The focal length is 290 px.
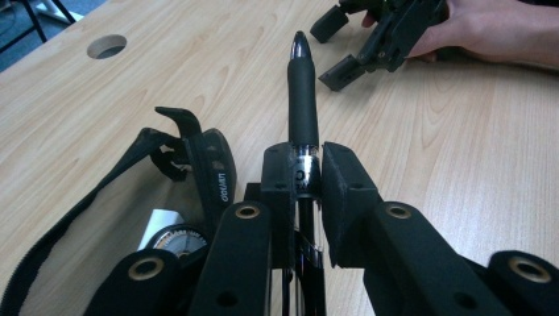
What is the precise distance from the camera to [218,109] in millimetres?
291

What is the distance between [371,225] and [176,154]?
0.184m

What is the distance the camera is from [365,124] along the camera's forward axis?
0.271 meters

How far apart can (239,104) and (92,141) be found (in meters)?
0.147

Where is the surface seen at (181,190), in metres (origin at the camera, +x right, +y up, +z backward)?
(-0.083, -0.027, -0.243)

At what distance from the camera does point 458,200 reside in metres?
0.225

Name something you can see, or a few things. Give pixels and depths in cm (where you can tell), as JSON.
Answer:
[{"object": "black pen", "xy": [302, 99]}, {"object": "black pouch", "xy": [197, 178], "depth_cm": 16.1}]

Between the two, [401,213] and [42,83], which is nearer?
[401,213]

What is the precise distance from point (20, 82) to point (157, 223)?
0.279 meters

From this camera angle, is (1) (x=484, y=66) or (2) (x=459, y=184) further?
(1) (x=484, y=66)

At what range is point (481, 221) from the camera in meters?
0.215

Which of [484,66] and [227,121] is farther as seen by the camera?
[484,66]

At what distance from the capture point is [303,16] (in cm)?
37.3

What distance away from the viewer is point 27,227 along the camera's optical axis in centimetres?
23.2

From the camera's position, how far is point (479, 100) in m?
0.280

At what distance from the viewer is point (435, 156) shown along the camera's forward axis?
248 millimetres

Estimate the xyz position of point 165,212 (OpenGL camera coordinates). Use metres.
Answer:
(-0.086, -0.041, -0.217)

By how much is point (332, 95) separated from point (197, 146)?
163 millimetres
